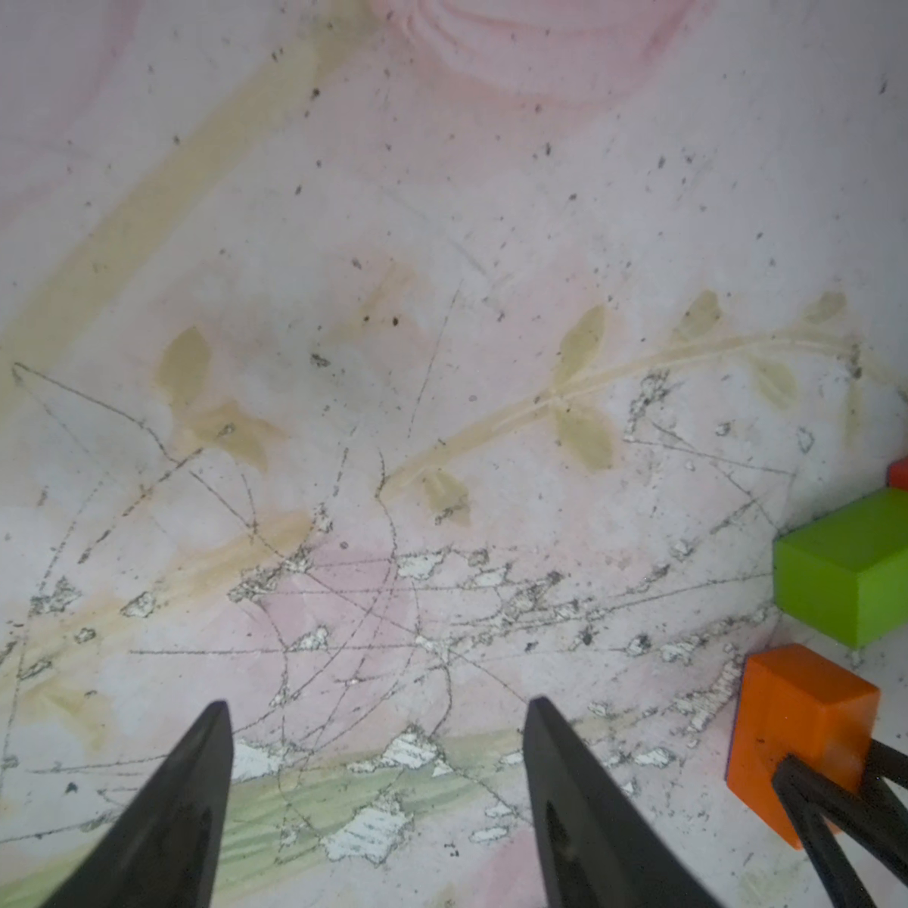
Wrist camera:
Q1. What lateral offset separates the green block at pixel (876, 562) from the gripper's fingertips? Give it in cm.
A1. right: 16.7

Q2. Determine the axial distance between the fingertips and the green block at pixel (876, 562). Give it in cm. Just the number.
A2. 7.4

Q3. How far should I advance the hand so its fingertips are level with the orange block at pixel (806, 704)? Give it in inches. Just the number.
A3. 2.4

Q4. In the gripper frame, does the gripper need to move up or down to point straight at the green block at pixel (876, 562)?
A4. down

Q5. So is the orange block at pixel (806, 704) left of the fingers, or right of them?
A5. right

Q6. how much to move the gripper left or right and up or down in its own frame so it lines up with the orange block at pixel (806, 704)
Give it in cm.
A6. right: 15.4, then down: 7.4

